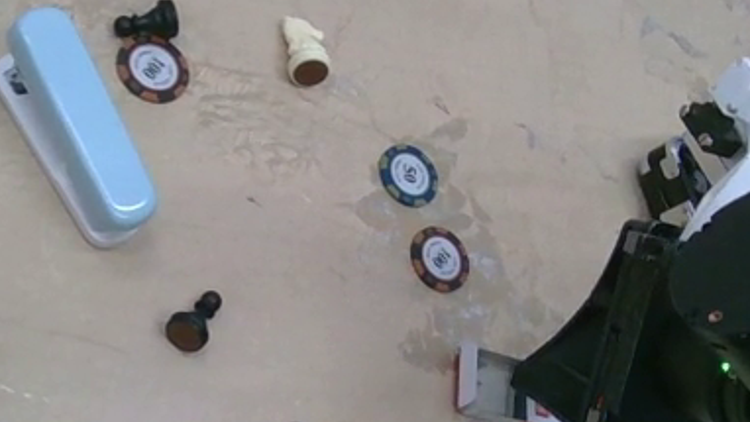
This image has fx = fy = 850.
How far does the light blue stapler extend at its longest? Probably 4.1 in.
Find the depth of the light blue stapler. Its depth is about 14.4 in.
